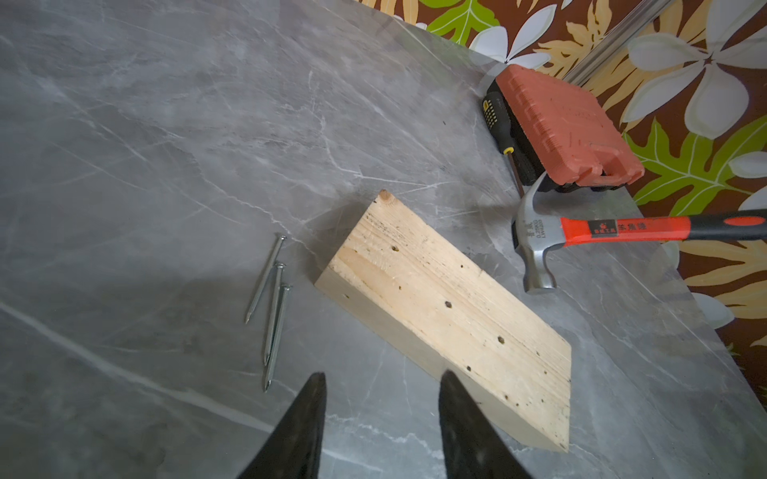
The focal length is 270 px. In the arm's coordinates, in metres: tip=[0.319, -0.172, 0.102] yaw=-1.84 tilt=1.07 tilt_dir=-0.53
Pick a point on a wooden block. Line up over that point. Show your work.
Wooden block: at (448, 306)
Going straight down, the gripper lands at: (317, 398)
Offset right in the picture ≈ 0.076 m
Offset up in the picture ≈ 0.053 m
Picture right, in the arm's axes = (cos(yaw), sin(yaw)) = (cos(-1.84), sin(-1.84)) = (-0.266, -0.964)
Picture up, in the arm's axes = (-sin(yaw), cos(yaw)) = (0.964, -0.266)
Move = offset right · picture right + offset up · picture up = 0.076 · (-0.266, -0.964) + 0.053 · (0.964, -0.266) = (0.031, -0.087) m
Goal = tip + move = (0.319, -0.172) + (0.031, -0.087) = (0.350, -0.259) m
Distance to move = √(0.031² + (-0.087)²) = 0.092 m
Lined up already (within 0.02 m)? 0.092 ≥ 0.02, so no
